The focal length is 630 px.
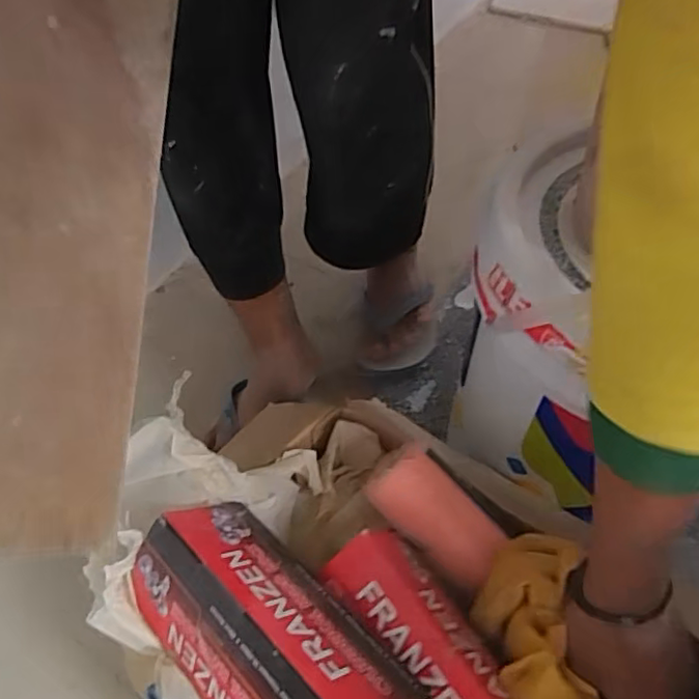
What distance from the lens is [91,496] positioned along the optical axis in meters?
0.36

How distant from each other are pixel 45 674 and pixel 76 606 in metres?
0.07

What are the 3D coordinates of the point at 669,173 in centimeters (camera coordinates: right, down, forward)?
(11.1, -6.1, 24.9)

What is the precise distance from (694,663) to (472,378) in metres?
0.28

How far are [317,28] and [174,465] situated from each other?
343 millimetres

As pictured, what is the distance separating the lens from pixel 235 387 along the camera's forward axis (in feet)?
2.53

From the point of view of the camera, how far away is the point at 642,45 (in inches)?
9.11

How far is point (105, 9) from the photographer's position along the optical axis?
0.37 metres

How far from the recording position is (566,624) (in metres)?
0.42

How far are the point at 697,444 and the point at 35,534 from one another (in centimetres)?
34.5

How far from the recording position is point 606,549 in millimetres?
380

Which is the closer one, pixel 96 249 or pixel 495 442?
pixel 96 249

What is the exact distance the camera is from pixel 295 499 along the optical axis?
1.775ft

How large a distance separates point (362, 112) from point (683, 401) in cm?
34.2

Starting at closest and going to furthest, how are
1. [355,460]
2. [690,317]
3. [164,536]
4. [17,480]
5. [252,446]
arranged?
[690,317]
[17,480]
[164,536]
[355,460]
[252,446]

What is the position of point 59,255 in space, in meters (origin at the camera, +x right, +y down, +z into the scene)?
(-0.168, -0.054, 0.350)

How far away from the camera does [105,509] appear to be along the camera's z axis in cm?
36.9

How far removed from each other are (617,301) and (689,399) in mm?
52

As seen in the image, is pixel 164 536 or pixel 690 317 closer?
pixel 690 317

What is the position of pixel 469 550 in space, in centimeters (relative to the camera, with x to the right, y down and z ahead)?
(8.9, 15.6, 49.2)

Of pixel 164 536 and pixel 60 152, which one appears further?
pixel 164 536

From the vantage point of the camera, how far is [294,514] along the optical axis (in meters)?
0.54

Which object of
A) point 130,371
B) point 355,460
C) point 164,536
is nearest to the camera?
point 130,371
